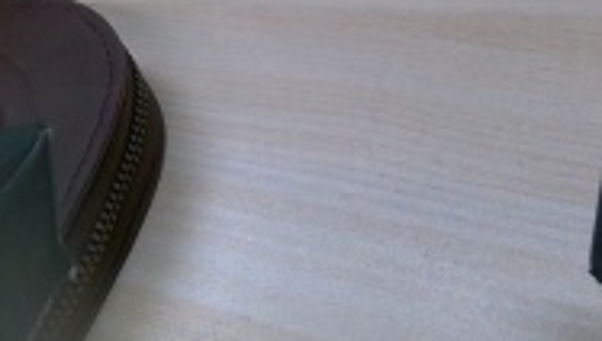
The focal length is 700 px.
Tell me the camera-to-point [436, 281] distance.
145 mm
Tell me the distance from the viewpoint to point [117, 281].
163 mm
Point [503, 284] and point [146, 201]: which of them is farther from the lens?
Point [146, 201]
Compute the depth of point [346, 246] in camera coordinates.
153 mm
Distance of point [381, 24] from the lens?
173 mm
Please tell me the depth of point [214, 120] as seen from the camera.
174 mm
